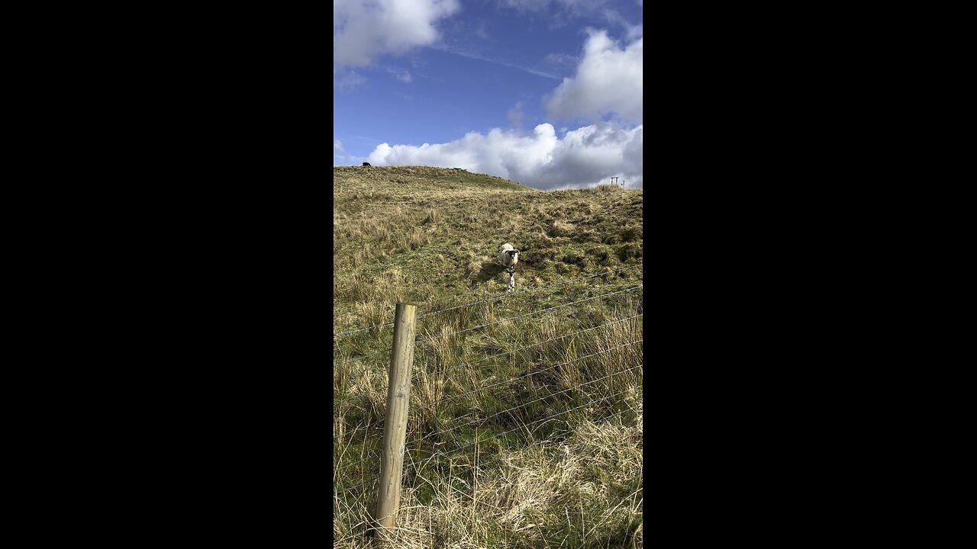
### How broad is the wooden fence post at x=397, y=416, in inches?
about 3.8 in

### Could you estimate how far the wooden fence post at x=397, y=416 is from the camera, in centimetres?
about 257.0 cm

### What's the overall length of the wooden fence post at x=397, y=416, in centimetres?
about 112.0 cm

